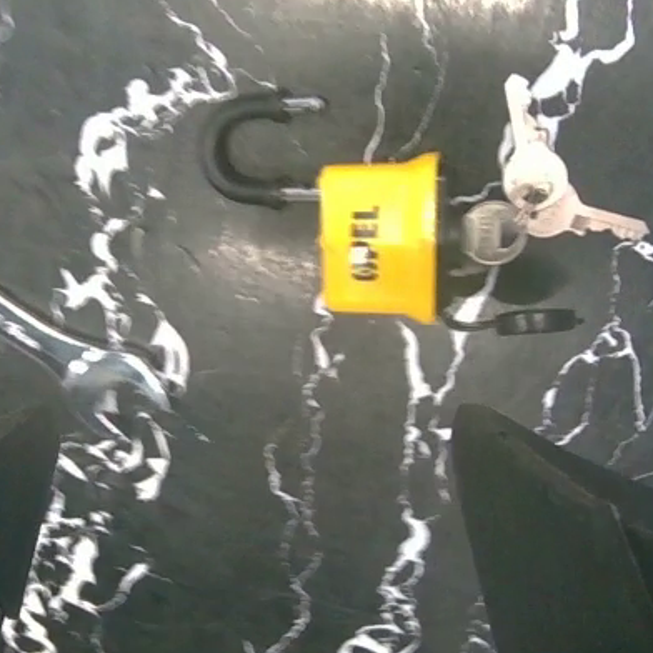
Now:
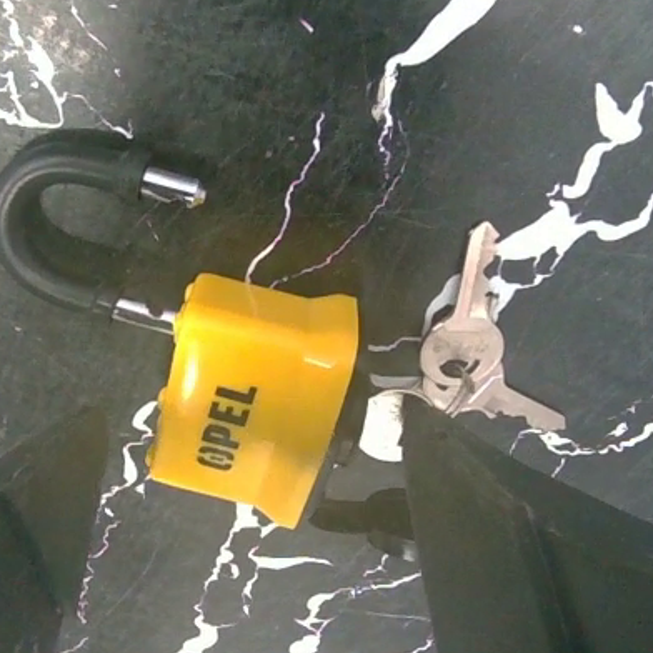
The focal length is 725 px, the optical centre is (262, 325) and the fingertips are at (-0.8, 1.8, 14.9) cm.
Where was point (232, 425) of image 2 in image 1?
[368, 239]
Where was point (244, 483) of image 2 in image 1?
[389, 289]
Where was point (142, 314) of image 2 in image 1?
[300, 192]
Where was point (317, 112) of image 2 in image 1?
[379, 34]
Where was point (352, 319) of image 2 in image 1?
[433, 157]
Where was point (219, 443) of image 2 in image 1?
[363, 258]
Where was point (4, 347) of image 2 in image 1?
[221, 263]
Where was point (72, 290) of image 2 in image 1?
[254, 190]
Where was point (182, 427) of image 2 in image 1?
[336, 257]
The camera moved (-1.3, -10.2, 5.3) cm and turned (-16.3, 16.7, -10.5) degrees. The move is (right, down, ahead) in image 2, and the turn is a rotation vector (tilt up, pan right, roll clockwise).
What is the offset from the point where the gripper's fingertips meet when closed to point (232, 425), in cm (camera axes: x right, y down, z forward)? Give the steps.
Match in image 1: (368, 239)
Lens distortion: small
With the camera's turn undone = (368, 239) rotated by (16.3, -16.7, 10.5) degrees = (190, 20)
Shift in y = 20 − 425 = -405 px
Pixels from centre = 20 − 325 = -305 px
Depth = (focal length × move down − pixels from centre × move ahead) / shift = (725 × (-10.2) − (-305) × 5.3) / (-405) = (-7395 − (-1616.5)) / (-405) = -5778.5 / (-405) = 14.3 cm
Right of the camera = (x − centre x) × depth / focal length = (232 − 262) × 14.3 / 725 = -0.6 cm
Down from the camera = (y − centre y) × depth / focal length = (425 − 325) × 14.3 / 725 = 2.0 cm
Offset = (right, down, depth) − fingertips = (-0.6, 2.0, 14.3) − (-0.8, 1.8, 14.9) = (0.2, 0.2, -0.6) cm
Between the fingers? yes
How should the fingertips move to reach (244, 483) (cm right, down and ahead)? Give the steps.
Match in image 1: (389, 289)
Lens distortion: small
With the camera's turn undone = (389, 289) rotated by (16.3, -16.7, 10.5) degrees = (201, 80)
Shift in y = 80 − 483 = -403 px
Pixels from centre = 80 − 325 = -245 px
Depth = (focal length × move down − pixels from centre × move ahead) / shift = (725 × (-10.2) − (-245) × 5.3) / (-403) = (-7395 − (-1298.5)) / (-403) = -6096.5 / (-403) = 15.1 cm
Right of the camera = (x − centre x) × depth / focal length = (244 − 262) × 15.1 / 725 = -0.4 cm
Down from the camera = (y − centre y) × depth / focal length = (483 − 325) × 15.1 / 725 = 3.3 cm
Offset = (right, down, depth) − fingertips = (-0.4, 3.3, 15.1) − (-0.8, 1.8, 14.9) = (0.4, 1.5, 0.2) cm
Between the fingers? maybe
